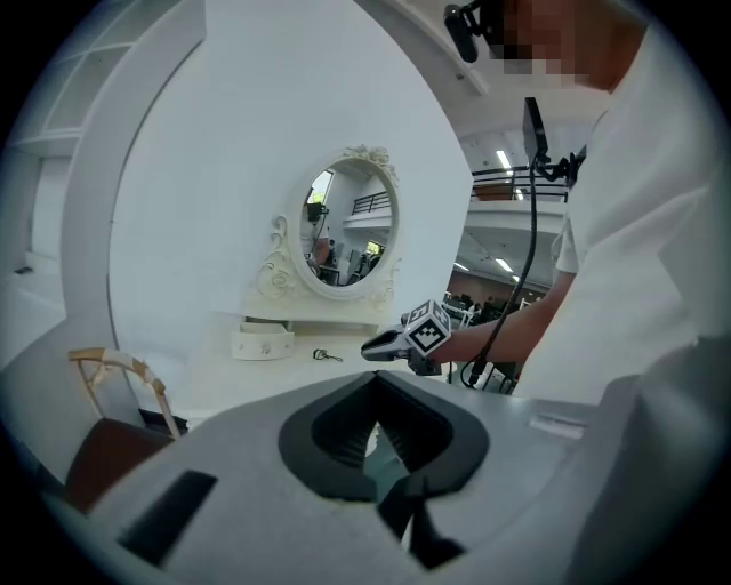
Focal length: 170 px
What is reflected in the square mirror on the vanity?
The mirror is oval, not square; it reflects the room, including a railing.
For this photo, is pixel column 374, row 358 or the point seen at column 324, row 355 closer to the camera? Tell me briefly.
Pixel column 374, row 358 is nearer.
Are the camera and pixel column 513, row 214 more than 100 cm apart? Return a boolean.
True
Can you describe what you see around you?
A cream vanity with an ornate mirror stands against a white wall, with an open drawer and a small dark item on its top. A person in a white shirt stands on the right, holding a device with a black-and-white patterned marker cube. A wooden chair is on the left, and your black gripper jaws are in the foreground.
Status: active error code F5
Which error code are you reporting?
F5
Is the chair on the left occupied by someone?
No, it's empty.
